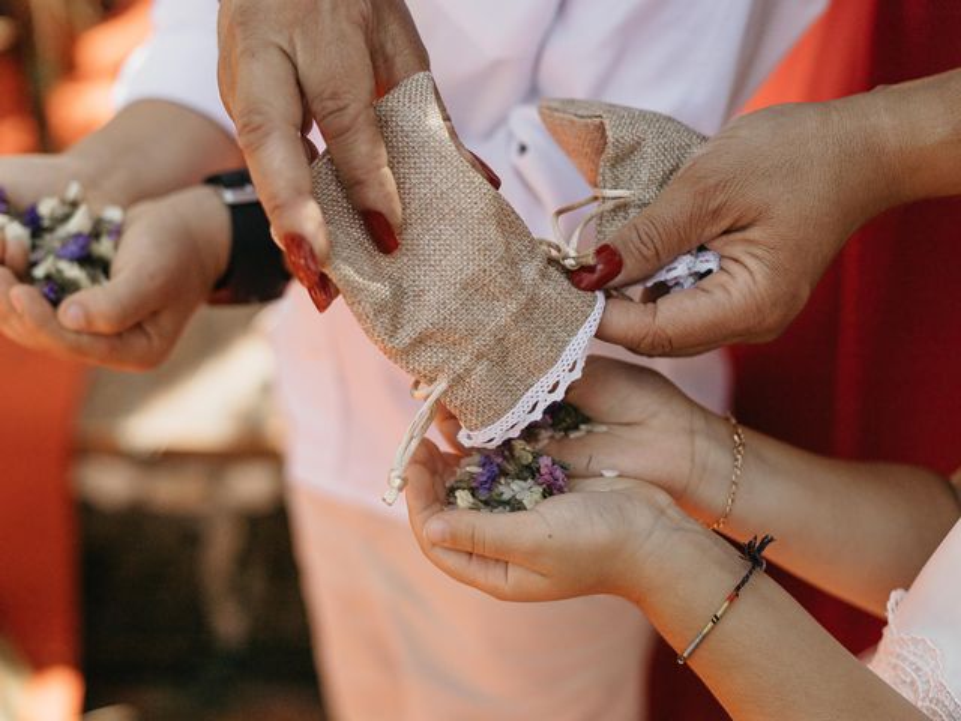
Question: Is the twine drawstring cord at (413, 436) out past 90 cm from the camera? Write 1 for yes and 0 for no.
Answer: 0

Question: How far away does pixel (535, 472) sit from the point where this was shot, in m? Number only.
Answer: 0.603

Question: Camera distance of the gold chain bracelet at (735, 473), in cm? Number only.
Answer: 66.5

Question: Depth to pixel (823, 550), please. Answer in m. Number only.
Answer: 0.669

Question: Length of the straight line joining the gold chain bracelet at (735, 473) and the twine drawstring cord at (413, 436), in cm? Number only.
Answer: 15.5

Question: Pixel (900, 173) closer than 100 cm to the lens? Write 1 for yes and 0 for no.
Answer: 1

